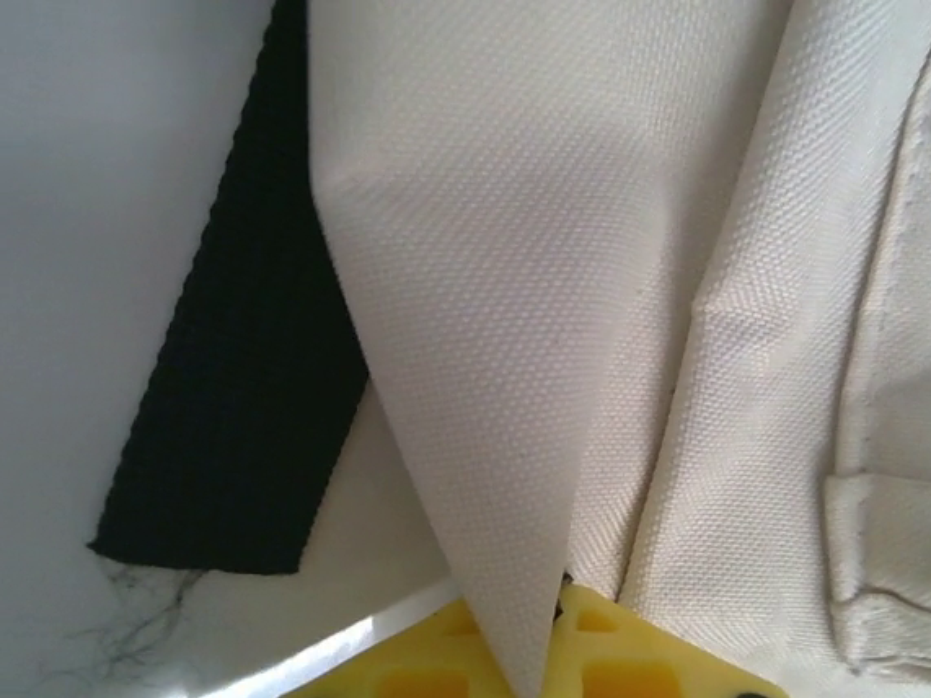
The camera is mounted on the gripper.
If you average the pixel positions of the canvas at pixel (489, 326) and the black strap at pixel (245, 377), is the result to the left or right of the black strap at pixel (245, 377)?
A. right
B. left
A
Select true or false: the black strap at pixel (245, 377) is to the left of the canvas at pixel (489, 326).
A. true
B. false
A
